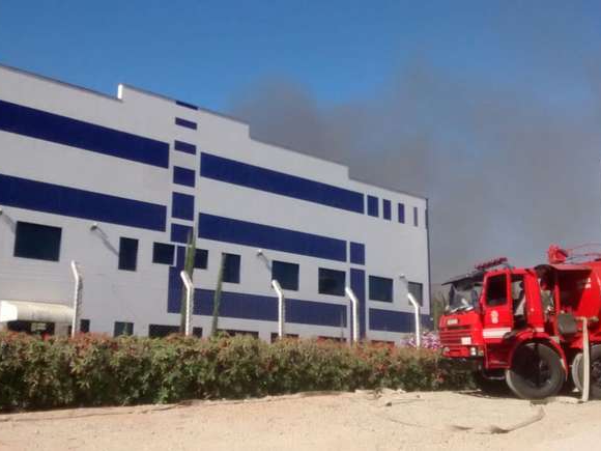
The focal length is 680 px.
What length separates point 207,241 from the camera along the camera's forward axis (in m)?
31.3

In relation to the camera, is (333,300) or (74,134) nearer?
(74,134)

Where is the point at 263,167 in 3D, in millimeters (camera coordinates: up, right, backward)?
(2972, -1888, -34625)

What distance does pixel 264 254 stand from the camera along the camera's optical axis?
110ft

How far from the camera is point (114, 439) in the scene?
31.3 ft

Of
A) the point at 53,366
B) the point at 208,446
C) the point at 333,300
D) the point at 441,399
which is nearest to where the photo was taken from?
the point at 208,446

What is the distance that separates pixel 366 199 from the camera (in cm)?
3993

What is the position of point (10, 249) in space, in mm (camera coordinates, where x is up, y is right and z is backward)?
(-883, -10723, -24837)

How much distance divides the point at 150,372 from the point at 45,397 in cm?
199

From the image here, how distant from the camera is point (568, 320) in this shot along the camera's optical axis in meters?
15.6

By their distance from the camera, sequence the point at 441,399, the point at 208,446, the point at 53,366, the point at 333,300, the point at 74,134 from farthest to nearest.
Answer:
the point at 333,300 → the point at 74,134 → the point at 441,399 → the point at 53,366 → the point at 208,446

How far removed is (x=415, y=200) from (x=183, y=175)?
1758 cm

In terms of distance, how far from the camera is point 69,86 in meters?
27.3

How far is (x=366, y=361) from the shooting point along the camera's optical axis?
644 inches

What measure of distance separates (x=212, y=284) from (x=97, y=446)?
22.1 meters

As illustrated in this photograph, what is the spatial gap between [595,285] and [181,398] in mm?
9847

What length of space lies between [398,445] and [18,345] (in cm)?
699

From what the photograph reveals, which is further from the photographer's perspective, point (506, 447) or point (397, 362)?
point (397, 362)

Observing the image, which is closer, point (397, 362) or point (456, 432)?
point (456, 432)

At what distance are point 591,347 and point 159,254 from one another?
19.1 m

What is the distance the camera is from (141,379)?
13.1 m

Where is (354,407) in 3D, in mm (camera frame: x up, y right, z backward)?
(-3473, 1034, -12906)

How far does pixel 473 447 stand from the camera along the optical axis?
367 inches
